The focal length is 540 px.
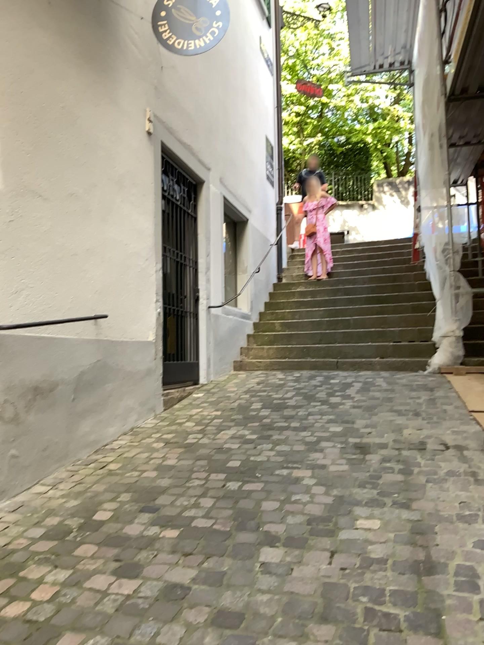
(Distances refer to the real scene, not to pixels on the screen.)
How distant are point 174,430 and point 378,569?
84.5 inches

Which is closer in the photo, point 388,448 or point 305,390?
point 388,448

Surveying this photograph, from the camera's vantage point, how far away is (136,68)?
4.19 meters

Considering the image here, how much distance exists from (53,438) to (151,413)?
121 centimetres

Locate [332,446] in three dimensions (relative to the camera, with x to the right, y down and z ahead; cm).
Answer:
(53, 74, 319)

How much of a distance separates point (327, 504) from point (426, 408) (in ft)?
6.03

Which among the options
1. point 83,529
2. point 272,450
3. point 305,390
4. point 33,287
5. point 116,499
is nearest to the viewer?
point 83,529

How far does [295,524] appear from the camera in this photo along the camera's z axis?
7.25 ft

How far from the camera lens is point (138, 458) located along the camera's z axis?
320 cm

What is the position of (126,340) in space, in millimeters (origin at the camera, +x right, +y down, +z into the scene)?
(-851, 142, 3926)

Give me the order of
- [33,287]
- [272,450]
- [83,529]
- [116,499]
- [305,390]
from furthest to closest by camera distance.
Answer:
[305,390] → [272,450] → [33,287] → [116,499] → [83,529]

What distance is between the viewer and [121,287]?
3877 millimetres

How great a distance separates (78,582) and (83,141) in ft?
8.63

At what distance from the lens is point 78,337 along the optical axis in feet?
11.0

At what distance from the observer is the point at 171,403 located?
189 inches

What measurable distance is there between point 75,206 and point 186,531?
2.11 metres

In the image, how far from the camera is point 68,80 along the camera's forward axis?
331cm

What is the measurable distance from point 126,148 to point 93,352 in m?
1.57

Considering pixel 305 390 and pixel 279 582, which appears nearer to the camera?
pixel 279 582

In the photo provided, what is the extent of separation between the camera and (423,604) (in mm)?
1628

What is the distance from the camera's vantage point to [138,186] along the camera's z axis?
4188mm

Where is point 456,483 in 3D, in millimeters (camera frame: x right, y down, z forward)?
(996, 762, 2521)
